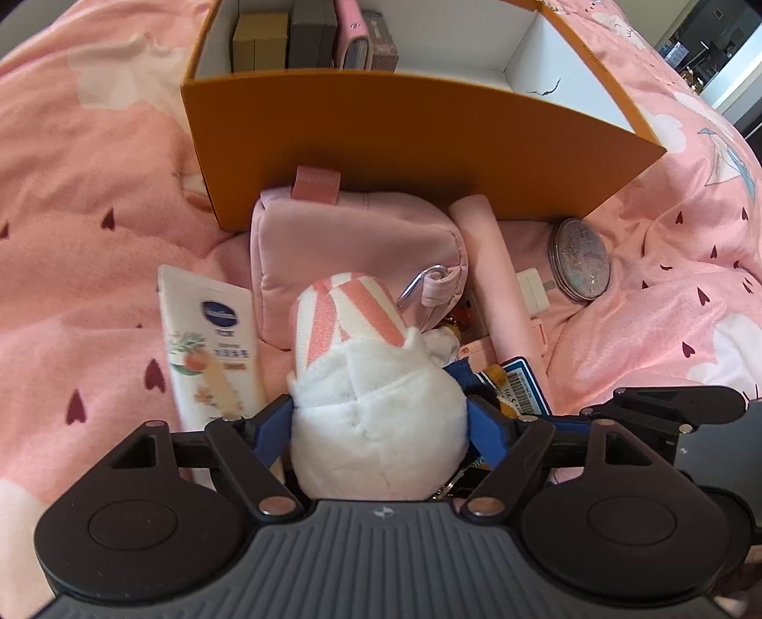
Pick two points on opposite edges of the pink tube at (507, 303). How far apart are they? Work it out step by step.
True size ≈ 2.5 cm
Edge pixels: (483, 311), (523, 298)
Apparent size = √((523 − 483)² + (311 − 298)²) = 42 px
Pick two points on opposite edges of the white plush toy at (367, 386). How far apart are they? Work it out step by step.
True size ≈ 6.5 cm
Edge pixels: (289, 389), (457, 384)
Apparent size = √((457 − 289)² + (389 − 384)²) = 168 px
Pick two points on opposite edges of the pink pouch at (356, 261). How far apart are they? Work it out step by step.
True size ≈ 11.4 cm
Edge pixels: (252, 272), (464, 250)
Apparent size = √((464 − 252)² + (272 − 250)²) = 213 px
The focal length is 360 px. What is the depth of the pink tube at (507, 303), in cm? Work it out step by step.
Depth = focal length × true size ÷ apparent size = 360 × 2.5 ÷ 42 = 21.4 cm
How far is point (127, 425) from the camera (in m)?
0.097
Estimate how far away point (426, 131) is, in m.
0.152
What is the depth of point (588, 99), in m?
0.229
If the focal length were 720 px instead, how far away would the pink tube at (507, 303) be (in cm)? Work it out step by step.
Depth = focal length × true size ÷ apparent size = 720 × 2.5 ÷ 42 = 42.9 cm
